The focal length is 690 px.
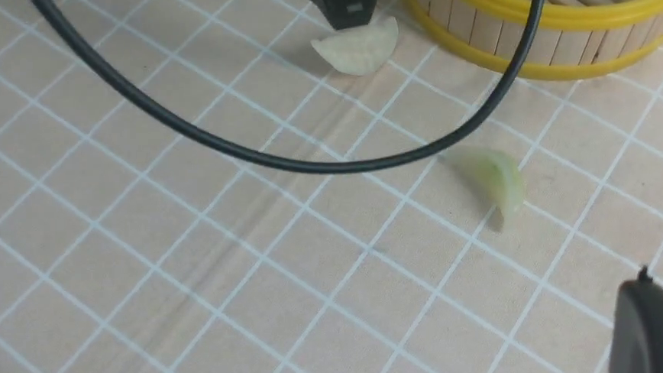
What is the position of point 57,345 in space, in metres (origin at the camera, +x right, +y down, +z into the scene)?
(-0.151, 0.088, 0.405)

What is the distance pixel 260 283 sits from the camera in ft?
1.34

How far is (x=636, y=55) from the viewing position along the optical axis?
45.2 centimetres

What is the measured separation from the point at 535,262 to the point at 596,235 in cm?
4.2

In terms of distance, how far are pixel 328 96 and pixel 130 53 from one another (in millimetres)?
143

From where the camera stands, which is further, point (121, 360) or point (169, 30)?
point (169, 30)

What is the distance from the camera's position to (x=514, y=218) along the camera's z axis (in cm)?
41.4

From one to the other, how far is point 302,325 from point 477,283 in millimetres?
103

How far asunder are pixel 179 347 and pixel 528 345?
19.4 cm

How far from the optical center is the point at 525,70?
454 millimetres

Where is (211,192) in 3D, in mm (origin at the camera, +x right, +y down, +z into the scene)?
(-74, 3, 440)

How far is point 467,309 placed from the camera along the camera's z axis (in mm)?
393

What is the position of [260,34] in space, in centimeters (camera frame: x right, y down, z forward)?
(-5.0, -10.7, 49.4)

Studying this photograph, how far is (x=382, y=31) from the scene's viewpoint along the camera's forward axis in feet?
1.51

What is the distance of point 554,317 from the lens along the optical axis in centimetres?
38.7

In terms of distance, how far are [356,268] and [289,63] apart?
158mm

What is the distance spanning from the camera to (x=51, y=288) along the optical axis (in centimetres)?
42.0

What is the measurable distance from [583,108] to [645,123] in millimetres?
41

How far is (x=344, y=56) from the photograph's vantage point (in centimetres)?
45.4

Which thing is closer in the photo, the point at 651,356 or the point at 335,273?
the point at 651,356

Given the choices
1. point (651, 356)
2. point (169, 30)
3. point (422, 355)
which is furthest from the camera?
point (169, 30)

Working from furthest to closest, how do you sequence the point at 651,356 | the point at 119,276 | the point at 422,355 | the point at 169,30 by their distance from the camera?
1. the point at 169,30
2. the point at 119,276
3. the point at 422,355
4. the point at 651,356
